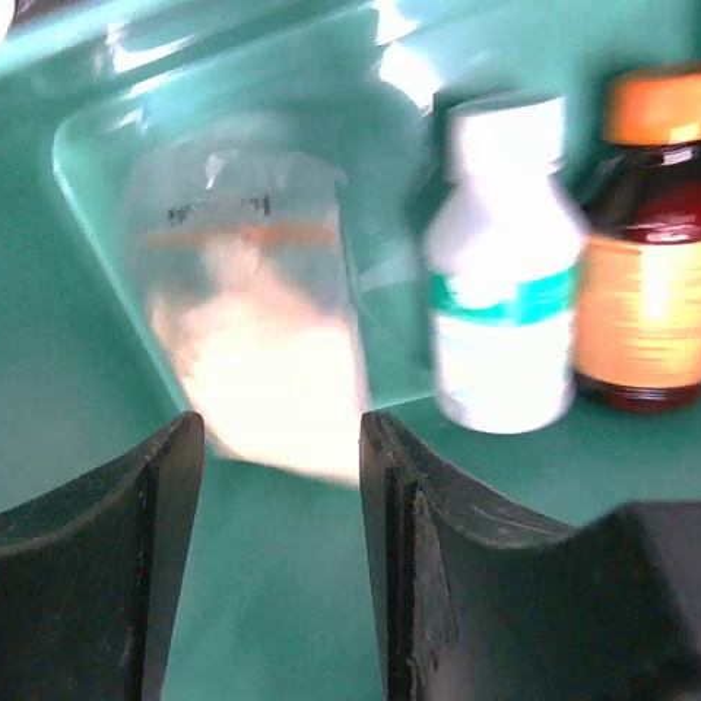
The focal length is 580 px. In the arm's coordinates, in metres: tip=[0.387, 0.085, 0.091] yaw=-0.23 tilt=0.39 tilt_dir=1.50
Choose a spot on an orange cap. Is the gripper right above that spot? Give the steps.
Orange cap: at (682, 102)
Going straight down, the gripper lands at: (291, 351)
Error right in the picture ≈ 0.101 m
Error up in the picture ≈ 0.075 m
Picture right, in the arm's axes = (cos(yaw), sin(yaw)) = (cos(-0.23), sin(-0.23)) = (0.974, -0.228)
Picture up, in the arm's axes = (-sin(yaw), cos(yaw)) = (0.228, 0.974)
Move = error right × picture right + error up × picture up = 0.101 × (0.974, -0.228) + 0.075 × (0.228, 0.974) = (0.115, 0.050) m
Goal = tip + move = (0.387, 0.085) + (0.115, 0.050) = (0.502, 0.135) m
Distance to move = √(0.115² + 0.050²) = 0.125 m
Lined up (within 0.02 m)? 0.125 ≥ 0.02, so no
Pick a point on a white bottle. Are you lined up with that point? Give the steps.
White bottle: at (504, 241)
Going straight down, the gripper lands at: (291, 351)
Error right in the picture ≈ 0.061 m
Error up in the picture ≈ 0.038 m
Picture right, in the arm's axes = (cos(yaw), sin(yaw)) = (cos(-0.23), sin(-0.23)) = (0.974, -0.228)
Picture up, in the arm's axes = (-sin(yaw), cos(yaw)) = (0.228, 0.974)
Move = error right × picture right + error up × picture up = 0.061 × (0.974, -0.228) + 0.038 × (0.228, 0.974) = (0.068, 0.023) m
Goal = tip + move = (0.387, 0.085) + (0.068, 0.023) = (0.455, 0.108) m
Distance to move = √(0.068² + 0.023²) = 0.072 m
Lined up (within 0.02 m)? 0.072 ≥ 0.02, so no
